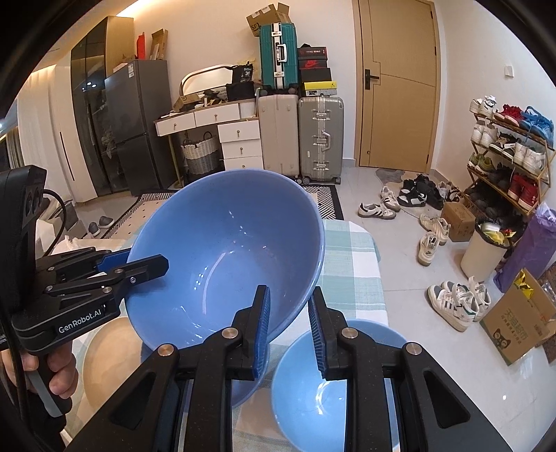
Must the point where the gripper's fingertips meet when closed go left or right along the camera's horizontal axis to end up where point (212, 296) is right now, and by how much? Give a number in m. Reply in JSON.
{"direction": "left", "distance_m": 0.072}

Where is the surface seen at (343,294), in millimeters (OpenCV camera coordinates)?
(112, 108, 412)

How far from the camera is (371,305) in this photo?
0.383 meters

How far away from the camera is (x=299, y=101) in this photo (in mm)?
1571

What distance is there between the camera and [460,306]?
734mm

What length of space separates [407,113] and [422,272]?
79.08 inches

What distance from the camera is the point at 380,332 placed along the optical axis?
249 mm

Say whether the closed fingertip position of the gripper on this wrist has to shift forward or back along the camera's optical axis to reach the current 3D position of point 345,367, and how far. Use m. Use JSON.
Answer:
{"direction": "back", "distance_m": 0.066}

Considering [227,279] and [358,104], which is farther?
[358,104]

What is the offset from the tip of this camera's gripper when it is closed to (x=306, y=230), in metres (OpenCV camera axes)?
(0.012, -0.044, 0.026)

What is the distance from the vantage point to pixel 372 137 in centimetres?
219.2

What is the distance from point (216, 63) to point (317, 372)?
8.948ft

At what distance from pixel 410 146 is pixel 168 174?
301.2cm

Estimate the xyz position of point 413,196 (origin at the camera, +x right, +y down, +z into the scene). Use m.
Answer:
(1.116, -0.390, 1.631)

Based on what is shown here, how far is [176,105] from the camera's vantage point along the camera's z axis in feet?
5.438

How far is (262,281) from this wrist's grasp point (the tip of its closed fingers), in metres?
0.060

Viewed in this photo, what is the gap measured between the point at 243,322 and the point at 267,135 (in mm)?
1970

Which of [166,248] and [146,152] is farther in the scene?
[146,152]

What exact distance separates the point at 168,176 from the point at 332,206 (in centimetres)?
192.6

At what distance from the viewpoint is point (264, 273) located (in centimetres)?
18.7

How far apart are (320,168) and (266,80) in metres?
0.987

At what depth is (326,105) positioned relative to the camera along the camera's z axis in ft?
5.020

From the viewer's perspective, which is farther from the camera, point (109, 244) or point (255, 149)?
point (255, 149)

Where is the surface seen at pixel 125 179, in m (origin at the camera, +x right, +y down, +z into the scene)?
(-2.084, -0.793, 2.070)

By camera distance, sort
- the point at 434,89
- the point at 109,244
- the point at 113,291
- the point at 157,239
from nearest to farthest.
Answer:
1. the point at 113,291
2. the point at 157,239
3. the point at 109,244
4. the point at 434,89

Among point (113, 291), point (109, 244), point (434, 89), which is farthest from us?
point (434, 89)

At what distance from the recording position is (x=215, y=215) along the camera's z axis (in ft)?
0.672
